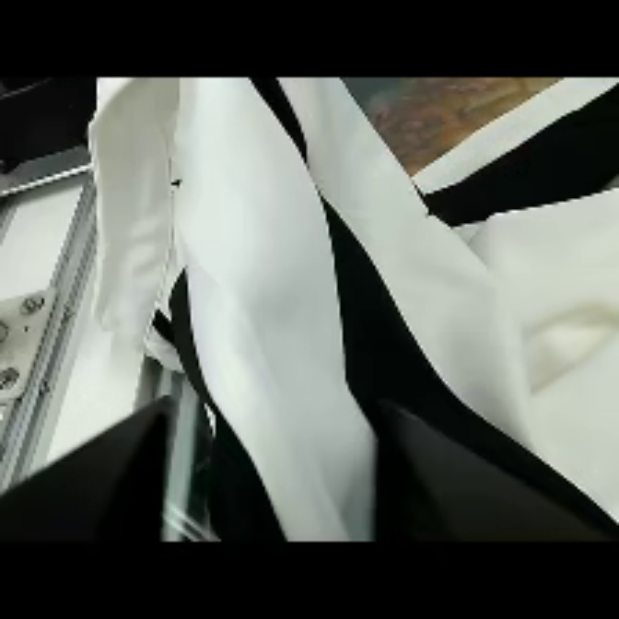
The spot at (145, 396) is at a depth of 44 cm.
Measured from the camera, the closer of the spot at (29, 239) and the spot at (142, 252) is the spot at (142, 252).
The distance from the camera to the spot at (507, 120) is 48 cm.
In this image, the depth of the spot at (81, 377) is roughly 47 cm.
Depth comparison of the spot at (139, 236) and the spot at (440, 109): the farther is the spot at (440, 109).
